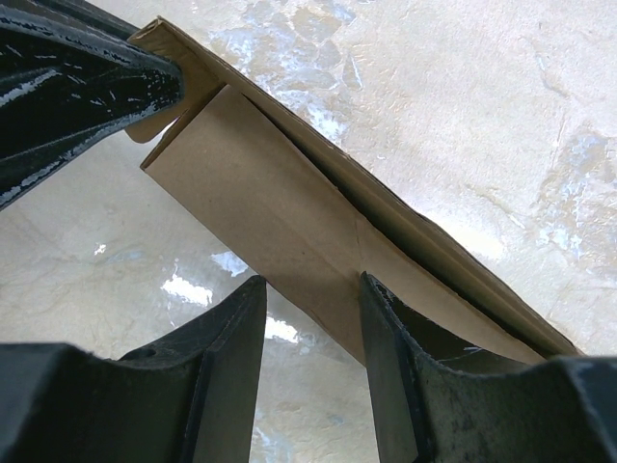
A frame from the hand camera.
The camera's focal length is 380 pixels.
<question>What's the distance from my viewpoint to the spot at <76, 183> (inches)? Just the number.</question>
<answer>9.4</answer>
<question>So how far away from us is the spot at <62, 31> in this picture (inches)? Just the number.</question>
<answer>3.3</answer>
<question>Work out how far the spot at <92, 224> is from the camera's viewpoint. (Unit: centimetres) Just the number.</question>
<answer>23.8</answer>
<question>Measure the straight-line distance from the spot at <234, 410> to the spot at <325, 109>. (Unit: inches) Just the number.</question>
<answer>7.5</answer>
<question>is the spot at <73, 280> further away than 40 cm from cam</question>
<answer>No.</answer>
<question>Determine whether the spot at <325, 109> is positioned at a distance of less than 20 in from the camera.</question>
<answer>Yes.</answer>
